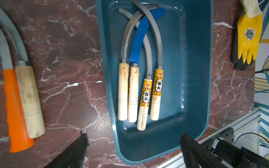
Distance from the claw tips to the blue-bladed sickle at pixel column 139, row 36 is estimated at 0.20 m.
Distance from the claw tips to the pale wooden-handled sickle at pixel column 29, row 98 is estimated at 0.21 m.
